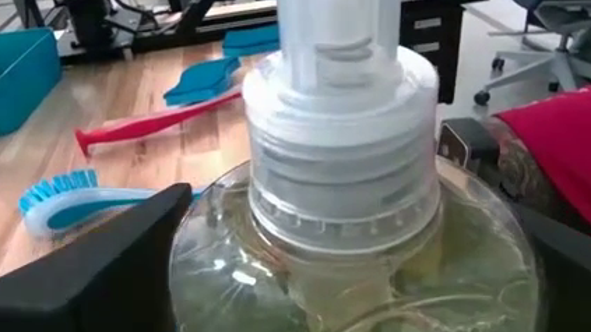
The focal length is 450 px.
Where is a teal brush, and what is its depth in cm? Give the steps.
Location: (63, 201)
Endpoints: (76, 170), (94, 217)
Apparent size = √((94 − 76)² + (217 − 170)²) = 50 px
Physical size ≈ 4.4 cm
Depth = focal length × physical size / apparent size = 450 × 4.4 / 50 = 39.6 cm
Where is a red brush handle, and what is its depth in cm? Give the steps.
Location: (139, 127)
Endpoints: (78, 143), (216, 107)
Apparent size = √((216 − 78)² + (143 − 107)²) = 143 px
Physical size ≈ 15.8 cm
Depth = focal length × physical size / apparent size = 450 × 15.8 / 143 = 49.7 cm
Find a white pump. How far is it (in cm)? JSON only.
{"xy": [340, 94], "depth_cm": 6.9}
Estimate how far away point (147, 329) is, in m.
0.081
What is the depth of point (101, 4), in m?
0.701
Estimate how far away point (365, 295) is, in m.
0.071
